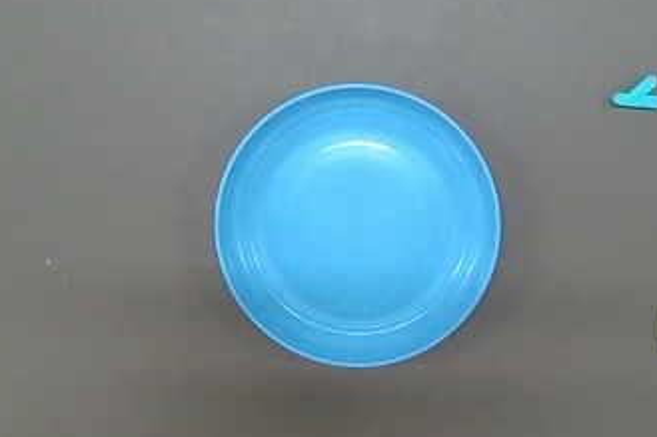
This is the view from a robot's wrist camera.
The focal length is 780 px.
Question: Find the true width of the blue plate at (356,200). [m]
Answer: 0.196 m

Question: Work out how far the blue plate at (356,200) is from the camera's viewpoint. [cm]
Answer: 55.1 cm

